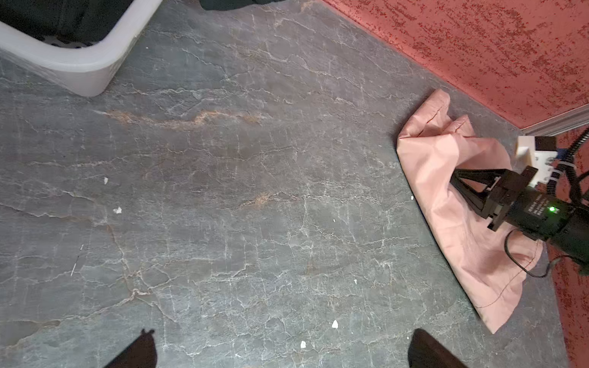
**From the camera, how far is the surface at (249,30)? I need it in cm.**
Around 37.0 cm.

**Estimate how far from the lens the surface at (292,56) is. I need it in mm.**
About 396 mm from the camera.

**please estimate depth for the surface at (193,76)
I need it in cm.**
The surface at (193,76) sits about 30.9 cm away.

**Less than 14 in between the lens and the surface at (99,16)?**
yes

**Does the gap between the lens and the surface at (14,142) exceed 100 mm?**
yes

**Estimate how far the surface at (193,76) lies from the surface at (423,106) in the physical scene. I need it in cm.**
Best guess: 41.2 cm.

